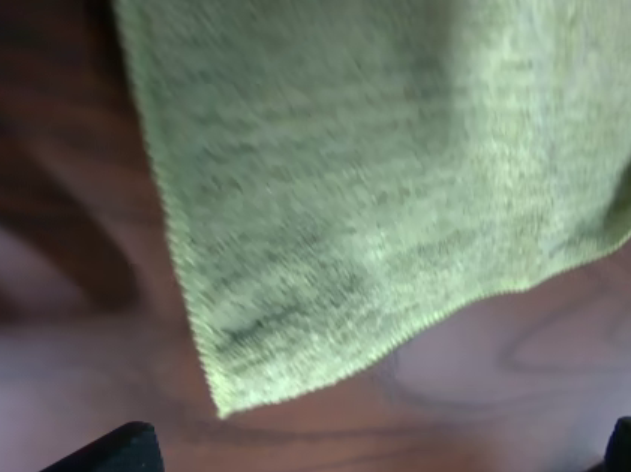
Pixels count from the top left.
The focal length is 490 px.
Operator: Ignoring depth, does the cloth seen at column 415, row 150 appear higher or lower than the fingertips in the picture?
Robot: Higher
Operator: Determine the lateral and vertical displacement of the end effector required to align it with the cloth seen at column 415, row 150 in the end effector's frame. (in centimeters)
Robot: Right: 1.3cm; up: 4.0cm
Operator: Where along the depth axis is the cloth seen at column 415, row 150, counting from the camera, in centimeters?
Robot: 14.6cm
